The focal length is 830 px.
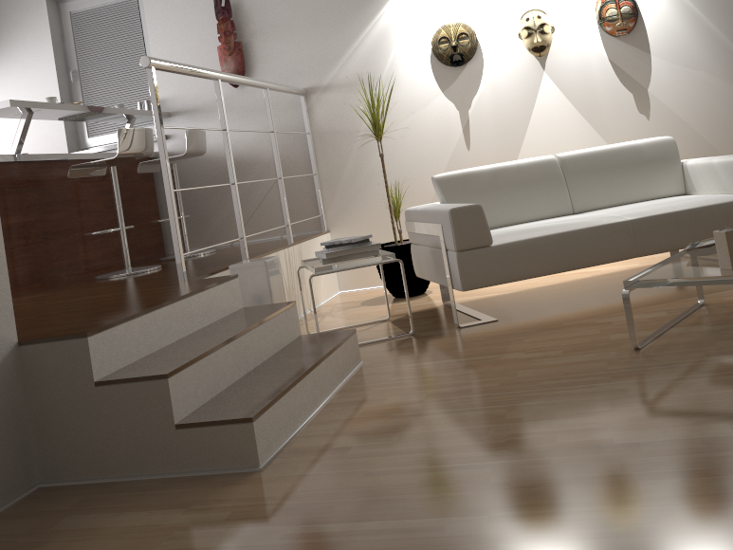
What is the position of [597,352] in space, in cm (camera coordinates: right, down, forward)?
(86, 28, 321)

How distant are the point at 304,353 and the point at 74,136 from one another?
4.11 meters

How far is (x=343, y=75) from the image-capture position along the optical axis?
581cm

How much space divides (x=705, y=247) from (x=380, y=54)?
3019 millimetres

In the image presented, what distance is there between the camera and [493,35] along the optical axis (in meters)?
5.53

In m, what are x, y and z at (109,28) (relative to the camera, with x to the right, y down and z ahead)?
(-2.05, -1.94, 6.35)

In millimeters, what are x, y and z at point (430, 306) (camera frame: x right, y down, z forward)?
(360, 172, 4828)

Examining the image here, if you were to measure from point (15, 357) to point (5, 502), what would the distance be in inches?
16.3

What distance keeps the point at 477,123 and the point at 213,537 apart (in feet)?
13.4

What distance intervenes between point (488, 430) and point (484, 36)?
3.69 meters

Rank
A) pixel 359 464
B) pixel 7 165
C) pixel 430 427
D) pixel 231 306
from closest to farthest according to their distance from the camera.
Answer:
pixel 359 464
pixel 430 427
pixel 231 306
pixel 7 165

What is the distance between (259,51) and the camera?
19.5 feet

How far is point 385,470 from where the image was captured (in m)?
2.34

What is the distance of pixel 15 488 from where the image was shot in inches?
103

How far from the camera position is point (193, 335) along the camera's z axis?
126 inches

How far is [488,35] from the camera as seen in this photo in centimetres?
553

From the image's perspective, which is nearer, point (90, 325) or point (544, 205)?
point (90, 325)

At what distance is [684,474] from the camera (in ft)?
6.57

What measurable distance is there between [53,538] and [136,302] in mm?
1165

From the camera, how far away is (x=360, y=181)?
19.4ft

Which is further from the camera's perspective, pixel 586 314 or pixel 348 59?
pixel 348 59

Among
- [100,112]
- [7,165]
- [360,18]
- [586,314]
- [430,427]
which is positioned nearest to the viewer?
[430,427]

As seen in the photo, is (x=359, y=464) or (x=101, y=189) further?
(x=101, y=189)
